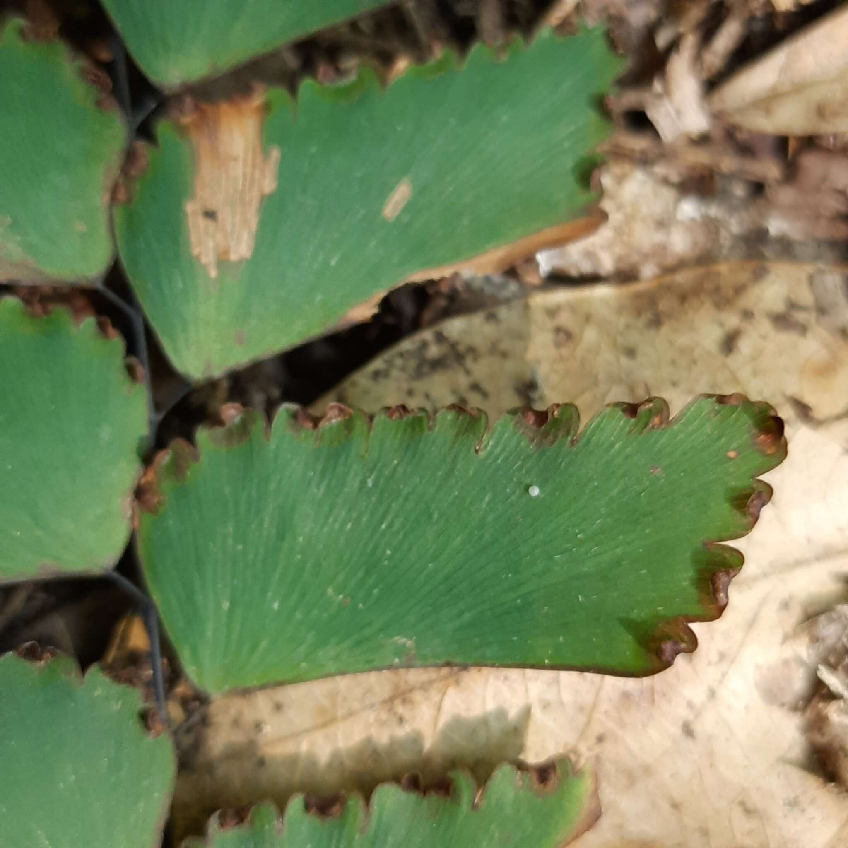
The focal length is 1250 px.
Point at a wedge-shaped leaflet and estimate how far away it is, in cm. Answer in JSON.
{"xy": [449, 539], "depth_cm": 4.8}
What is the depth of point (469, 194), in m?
0.05
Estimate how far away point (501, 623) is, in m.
0.05
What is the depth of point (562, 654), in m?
0.05
